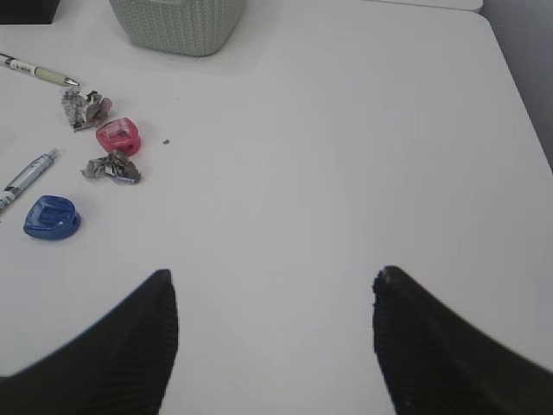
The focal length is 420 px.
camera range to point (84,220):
15.1 inches.
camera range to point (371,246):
15.3 inches.
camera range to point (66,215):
14.4 inches.
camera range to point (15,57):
20.3 inches.
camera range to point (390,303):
4.1 inches.
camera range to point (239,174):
16.9 inches.
